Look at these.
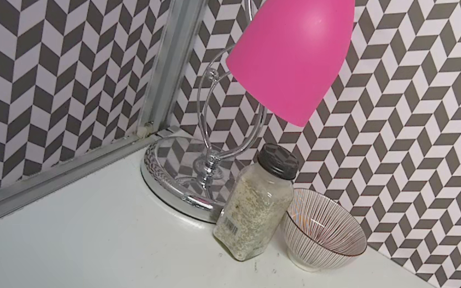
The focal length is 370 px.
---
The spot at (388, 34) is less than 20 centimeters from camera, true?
Nope.
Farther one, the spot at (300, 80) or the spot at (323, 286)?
The spot at (323, 286).
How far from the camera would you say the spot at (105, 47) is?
49.2 centimeters.
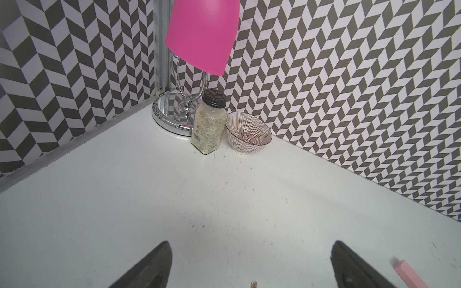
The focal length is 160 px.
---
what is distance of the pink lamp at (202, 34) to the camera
18.5 centimeters.
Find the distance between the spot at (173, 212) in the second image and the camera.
24.2 centimeters.
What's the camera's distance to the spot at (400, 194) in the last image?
60.1 centimeters.
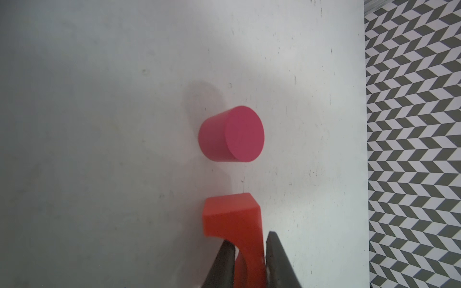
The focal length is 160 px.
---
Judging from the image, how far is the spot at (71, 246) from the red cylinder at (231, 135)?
7.8 centimeters.
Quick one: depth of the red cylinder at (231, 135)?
8.4 centimeters.
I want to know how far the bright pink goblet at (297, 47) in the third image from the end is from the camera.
28.1 centimeters.
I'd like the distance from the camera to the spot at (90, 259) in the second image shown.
17.7 centimeters.
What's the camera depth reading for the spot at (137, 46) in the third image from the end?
54.7 centimeters.
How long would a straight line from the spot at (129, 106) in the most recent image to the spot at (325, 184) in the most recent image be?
23.3 centimeters.
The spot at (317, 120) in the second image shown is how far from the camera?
48.6 centimeters.
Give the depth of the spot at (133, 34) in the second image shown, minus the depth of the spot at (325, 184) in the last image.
12.9 centimeters.
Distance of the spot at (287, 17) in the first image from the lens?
28.4 centimeters.
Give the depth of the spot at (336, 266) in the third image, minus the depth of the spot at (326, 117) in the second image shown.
-23.6 centimeters.
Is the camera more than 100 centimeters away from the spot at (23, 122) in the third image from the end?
Nope.
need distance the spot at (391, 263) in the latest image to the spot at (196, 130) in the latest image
60.5 centimeters.
